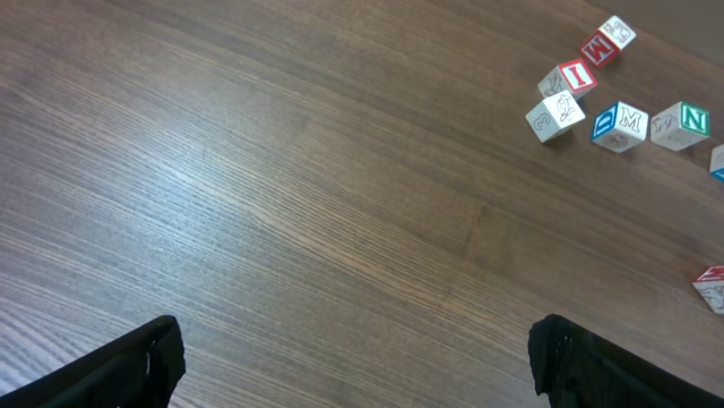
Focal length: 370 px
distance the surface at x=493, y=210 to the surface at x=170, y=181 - 26.1 cm
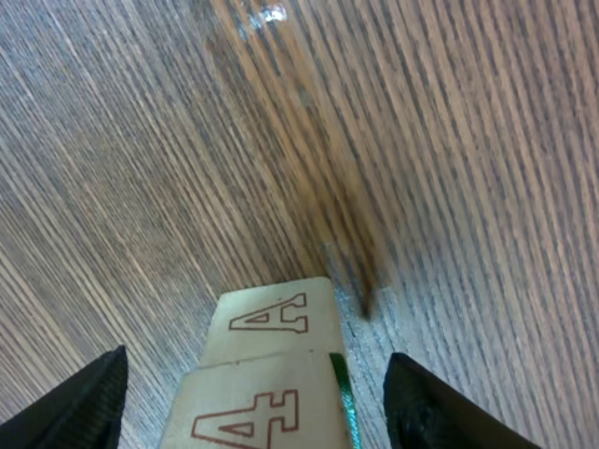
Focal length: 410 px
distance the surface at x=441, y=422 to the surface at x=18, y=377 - 12.1 cm
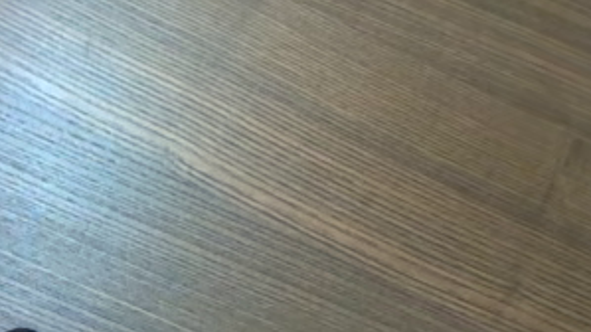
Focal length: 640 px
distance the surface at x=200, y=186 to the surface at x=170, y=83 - 5.0 cm
